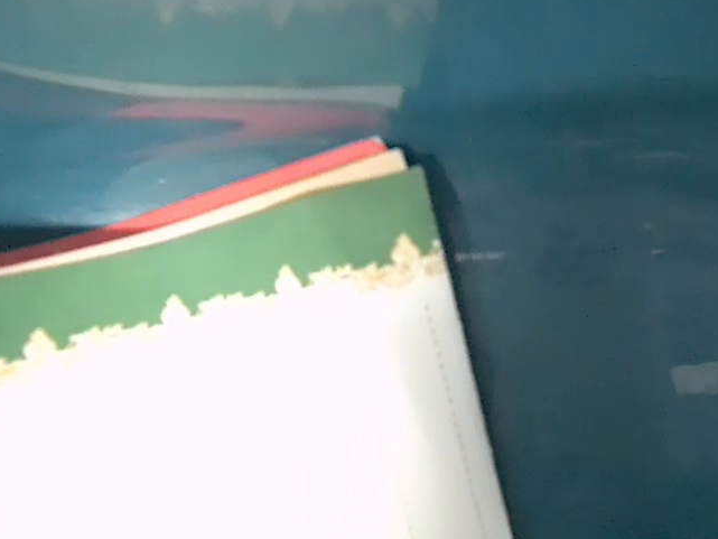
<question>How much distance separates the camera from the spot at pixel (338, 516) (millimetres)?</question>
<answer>The depth is 90 millimetres.</answer>
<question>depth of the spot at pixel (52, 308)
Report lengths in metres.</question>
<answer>About 0.099 metres.</answer>
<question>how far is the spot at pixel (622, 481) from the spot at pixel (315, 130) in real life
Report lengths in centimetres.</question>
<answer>I'd say 5.1 centimetres.</answer>
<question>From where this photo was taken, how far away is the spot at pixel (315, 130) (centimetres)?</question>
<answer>Roughly 8.7 centimetres from the viewpoint.</answer>
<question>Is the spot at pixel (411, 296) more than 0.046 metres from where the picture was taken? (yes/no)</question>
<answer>yes</answer>
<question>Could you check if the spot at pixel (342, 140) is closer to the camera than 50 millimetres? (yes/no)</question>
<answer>no</answer>
